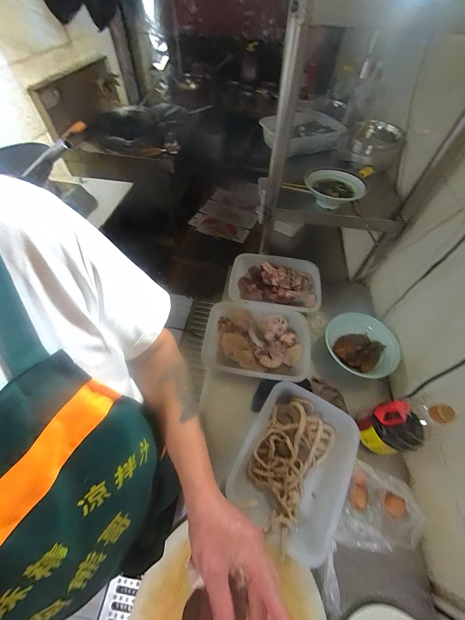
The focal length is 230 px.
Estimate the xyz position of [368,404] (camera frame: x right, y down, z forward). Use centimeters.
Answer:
(43.8, 30.3, 75.7)

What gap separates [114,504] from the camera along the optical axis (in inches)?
10.97

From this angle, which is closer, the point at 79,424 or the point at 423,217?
the point at 79,424

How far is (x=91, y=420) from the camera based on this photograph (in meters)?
0.234

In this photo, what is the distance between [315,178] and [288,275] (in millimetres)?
352

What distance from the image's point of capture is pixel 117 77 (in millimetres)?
1684

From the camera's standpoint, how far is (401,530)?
20.37 inches

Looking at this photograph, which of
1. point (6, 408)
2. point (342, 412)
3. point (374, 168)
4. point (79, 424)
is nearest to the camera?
point (6, 408)

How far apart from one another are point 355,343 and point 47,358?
827mm

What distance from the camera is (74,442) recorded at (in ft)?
0.731

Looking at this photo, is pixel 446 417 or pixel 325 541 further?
pixel 325 541

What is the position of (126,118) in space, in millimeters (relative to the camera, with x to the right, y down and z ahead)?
(-755, -1365, 1676)

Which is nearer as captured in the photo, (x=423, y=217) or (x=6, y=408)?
(x=6, y=408)

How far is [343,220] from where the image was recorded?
31.98 inches

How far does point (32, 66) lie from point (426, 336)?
87.45 inches

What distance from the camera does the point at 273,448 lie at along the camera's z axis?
24.38 inches

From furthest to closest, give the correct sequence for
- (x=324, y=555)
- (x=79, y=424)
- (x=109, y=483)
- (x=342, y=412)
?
1. (x=342, y=412)
2. (x=324, y=555)
3. (x=109, y=483)
4. (x=79, y=424)

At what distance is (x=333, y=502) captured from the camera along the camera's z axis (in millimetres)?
574

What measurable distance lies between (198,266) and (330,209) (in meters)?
1.396

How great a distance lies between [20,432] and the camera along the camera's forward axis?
0.184m

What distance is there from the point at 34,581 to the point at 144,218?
1989 mm

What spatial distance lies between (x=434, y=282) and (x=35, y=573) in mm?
911

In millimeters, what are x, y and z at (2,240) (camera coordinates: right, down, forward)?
(-170, -52, 174)
